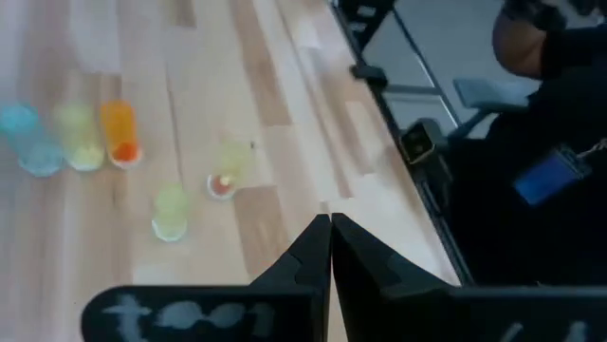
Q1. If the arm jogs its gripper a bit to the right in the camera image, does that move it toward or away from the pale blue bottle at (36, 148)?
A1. away from

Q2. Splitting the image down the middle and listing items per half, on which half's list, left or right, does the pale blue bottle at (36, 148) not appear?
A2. right

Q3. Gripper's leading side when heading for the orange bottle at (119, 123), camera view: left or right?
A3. left

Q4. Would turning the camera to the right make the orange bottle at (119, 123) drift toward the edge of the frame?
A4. yes

